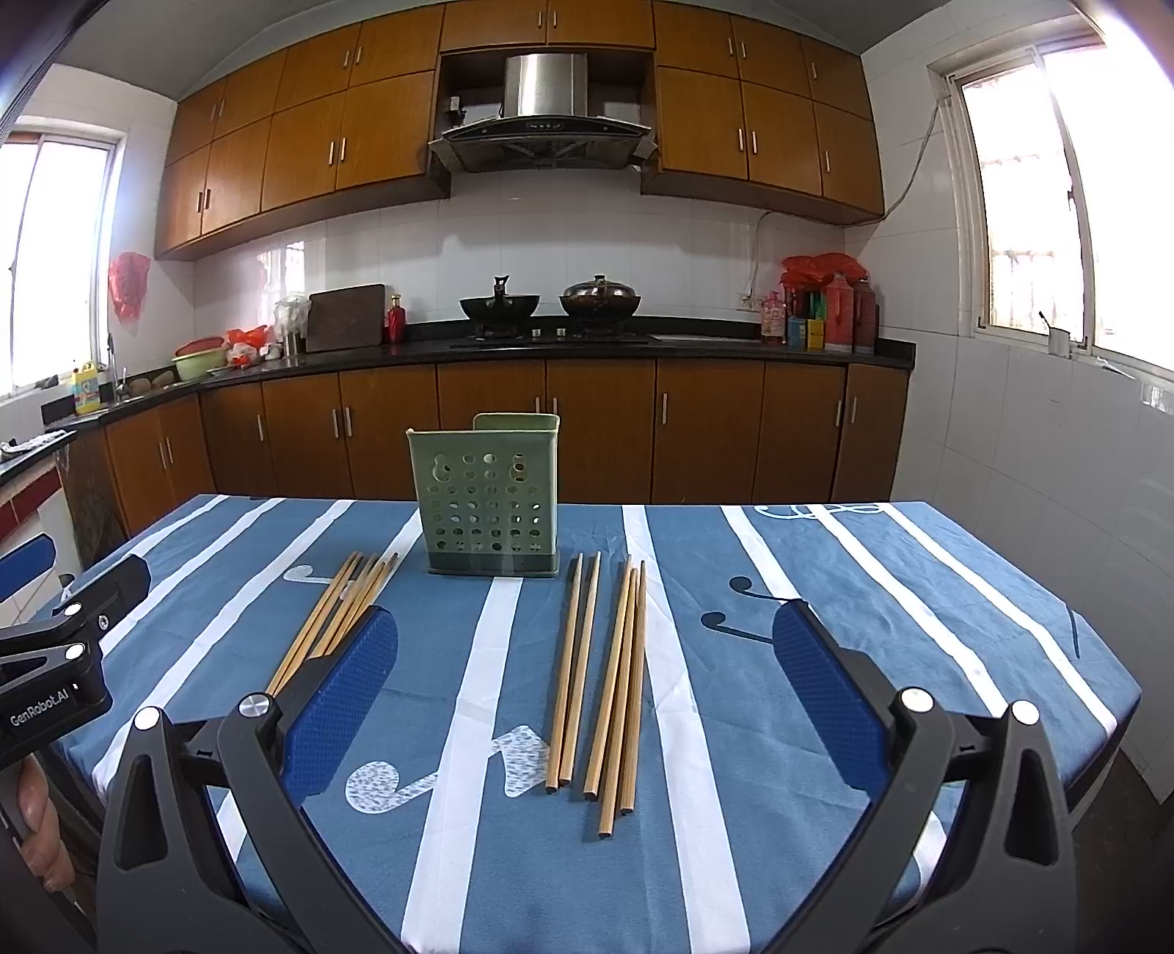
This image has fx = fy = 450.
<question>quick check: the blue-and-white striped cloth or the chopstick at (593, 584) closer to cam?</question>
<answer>The blue-and-white striped cloth is nearer.</answer>
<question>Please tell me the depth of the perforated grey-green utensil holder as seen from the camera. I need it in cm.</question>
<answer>The camera is 39.5 centimetres from the perforated grey-green utensil holder.</answer>
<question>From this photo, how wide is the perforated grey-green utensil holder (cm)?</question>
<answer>Maybe 12.9 centimetres.</answer>
